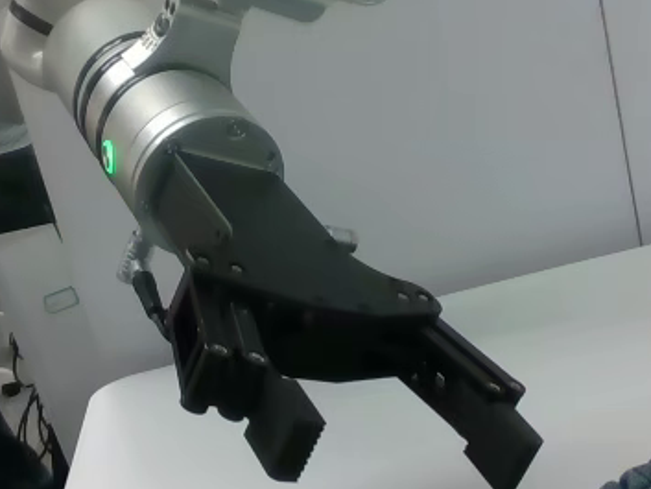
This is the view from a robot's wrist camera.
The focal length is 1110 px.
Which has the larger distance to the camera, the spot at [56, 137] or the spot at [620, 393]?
spot at [56, 137]
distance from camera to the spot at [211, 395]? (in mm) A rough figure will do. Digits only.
330
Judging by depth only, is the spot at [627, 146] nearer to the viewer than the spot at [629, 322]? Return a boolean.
False
